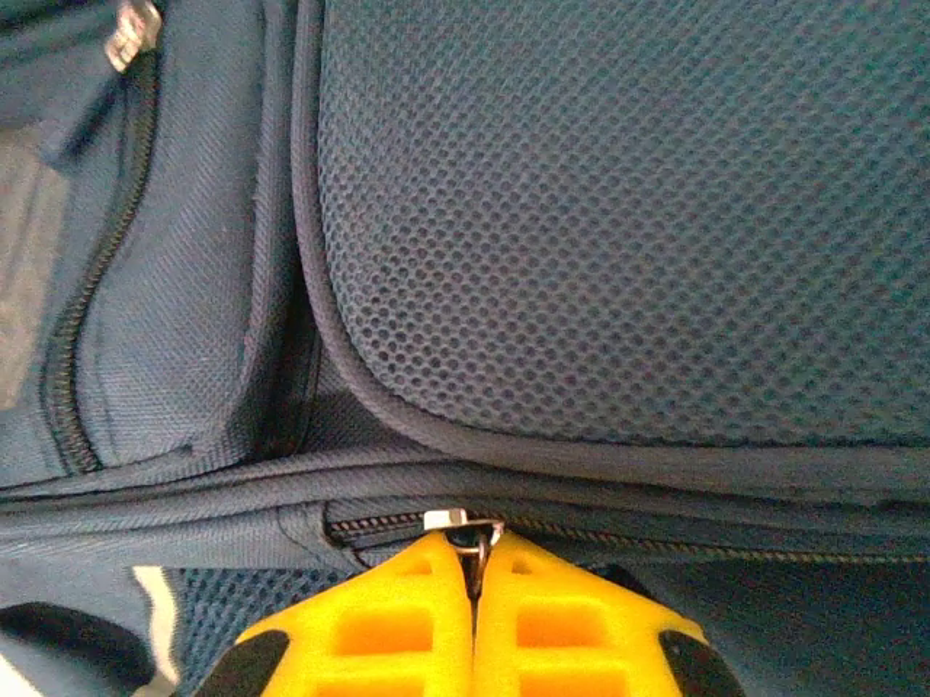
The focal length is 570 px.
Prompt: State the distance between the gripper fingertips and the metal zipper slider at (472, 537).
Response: 0.3 inches

